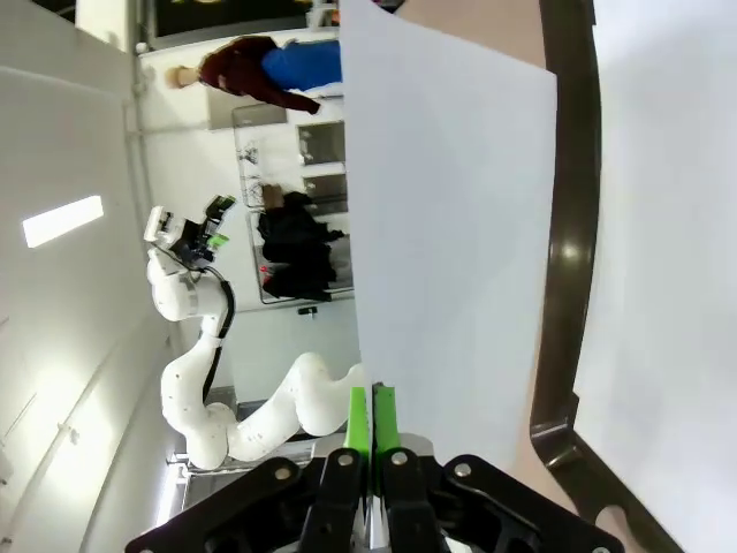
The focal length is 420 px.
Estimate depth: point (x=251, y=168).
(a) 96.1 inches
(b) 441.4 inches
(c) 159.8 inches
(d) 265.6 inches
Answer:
c
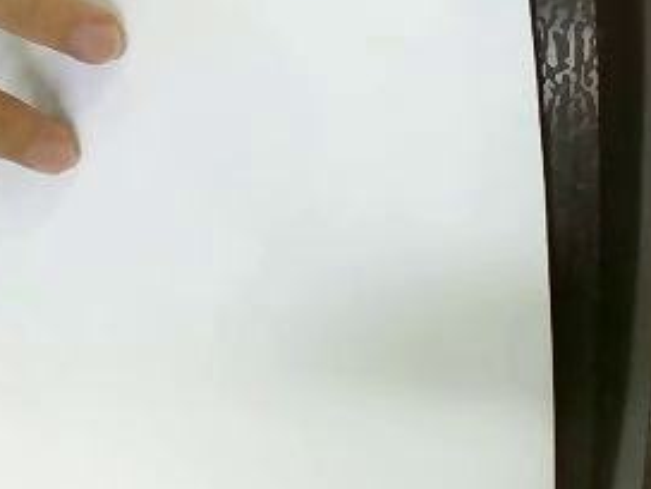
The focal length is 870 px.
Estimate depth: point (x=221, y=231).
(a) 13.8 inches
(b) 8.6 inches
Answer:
b
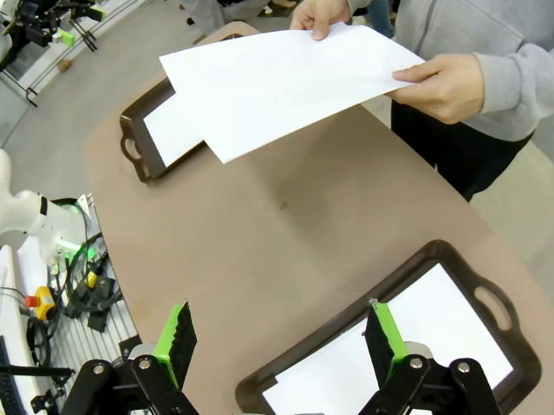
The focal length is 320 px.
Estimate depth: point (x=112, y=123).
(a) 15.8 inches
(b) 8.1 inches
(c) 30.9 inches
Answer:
c
